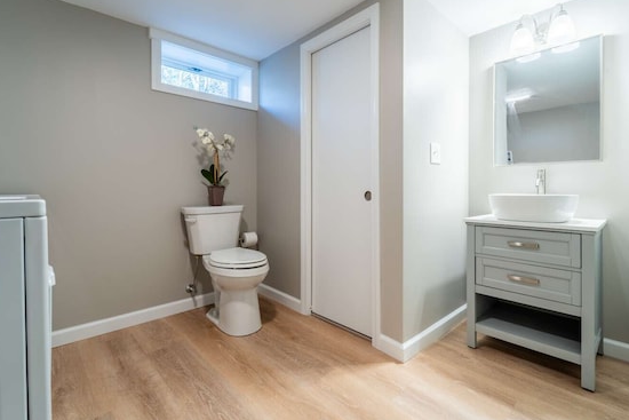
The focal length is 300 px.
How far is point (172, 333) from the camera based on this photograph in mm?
2006

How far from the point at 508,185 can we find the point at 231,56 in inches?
90.8

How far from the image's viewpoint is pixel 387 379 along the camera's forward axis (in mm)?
1492

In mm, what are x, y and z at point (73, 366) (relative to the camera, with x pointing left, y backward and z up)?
(1251, -1661, -819)

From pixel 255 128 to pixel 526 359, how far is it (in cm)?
251

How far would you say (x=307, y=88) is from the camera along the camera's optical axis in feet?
7.25

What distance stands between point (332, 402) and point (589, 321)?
124 centimetres

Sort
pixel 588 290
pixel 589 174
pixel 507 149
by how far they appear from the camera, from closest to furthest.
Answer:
pixel 588 290 → pixel 589 174 → pixel 507 149

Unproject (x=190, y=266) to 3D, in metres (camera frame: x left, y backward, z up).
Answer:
(0.94, -2.37, -0.43)

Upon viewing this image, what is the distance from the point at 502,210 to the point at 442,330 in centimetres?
86

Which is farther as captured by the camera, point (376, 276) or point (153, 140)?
point (153, 140)

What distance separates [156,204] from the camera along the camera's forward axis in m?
2.20

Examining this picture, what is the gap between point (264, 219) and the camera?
2652 mm

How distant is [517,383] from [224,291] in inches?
67.0

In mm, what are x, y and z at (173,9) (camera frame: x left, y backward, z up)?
(862, -1921, 1231)

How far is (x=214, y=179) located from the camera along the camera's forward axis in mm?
2332

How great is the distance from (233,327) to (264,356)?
1.14 ft

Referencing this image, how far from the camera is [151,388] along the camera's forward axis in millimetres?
1469

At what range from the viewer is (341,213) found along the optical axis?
2.05 meters

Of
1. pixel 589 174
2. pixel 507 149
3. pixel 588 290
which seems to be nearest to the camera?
pixel 588 290

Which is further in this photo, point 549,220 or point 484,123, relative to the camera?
point 484,123

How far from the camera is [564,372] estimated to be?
1485 millimetres
